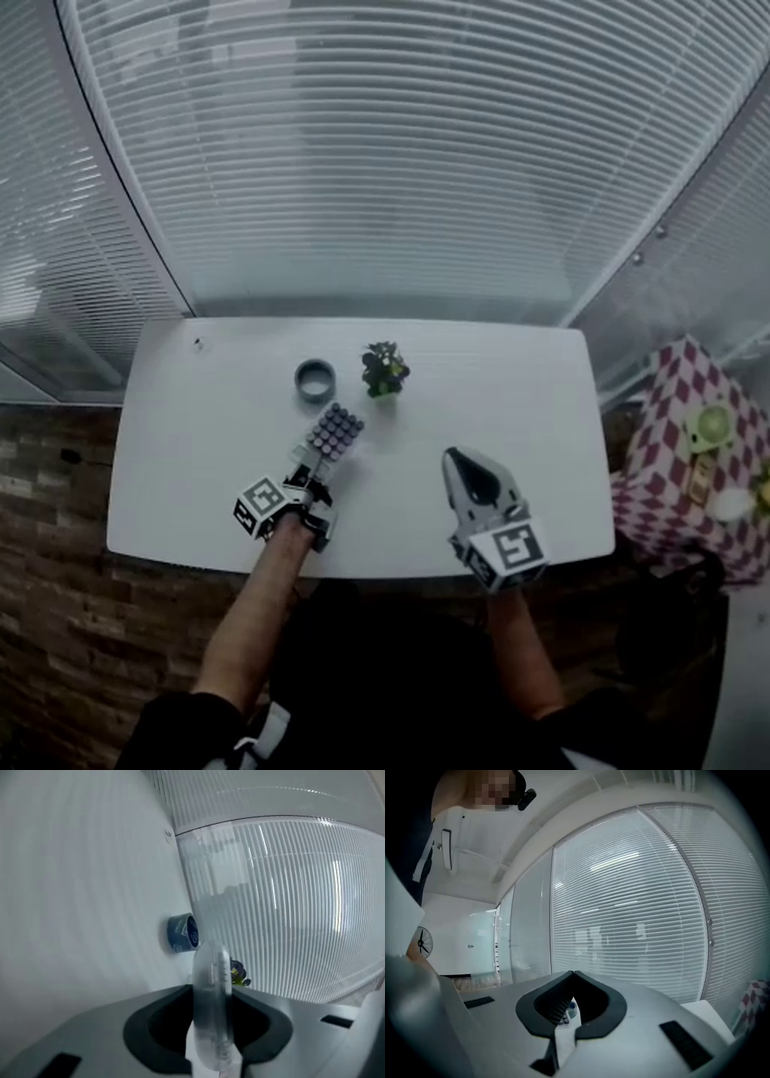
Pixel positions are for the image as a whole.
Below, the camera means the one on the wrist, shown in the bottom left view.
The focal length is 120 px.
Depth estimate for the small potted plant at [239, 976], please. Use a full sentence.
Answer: The small potted plant at [239, 976] has a depth from the camera of 281 millimeters.
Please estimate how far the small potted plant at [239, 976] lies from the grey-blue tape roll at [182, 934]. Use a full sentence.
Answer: The direct distance between the small potted plant at [239, 976] and the grey-blue tape roll at [182, 934] works out to 186 millimeters.
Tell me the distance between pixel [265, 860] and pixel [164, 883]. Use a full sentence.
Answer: Pixel [164, 883] lies at a distance from pixel [265, 860] of about 364 millimeters.
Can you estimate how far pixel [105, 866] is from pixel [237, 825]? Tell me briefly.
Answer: Pixel [237, 825] and pixel [105, 866] are 459 millimeters apart.
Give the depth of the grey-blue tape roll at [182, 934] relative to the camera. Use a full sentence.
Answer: From the lens, the grey-blue tape roll at [182, 934] is about 259 millimeters away.
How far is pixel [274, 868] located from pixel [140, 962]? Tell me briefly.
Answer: Straight-line distance, pixel [274, 868] to pixel [140, 962]: 501 millimeters.
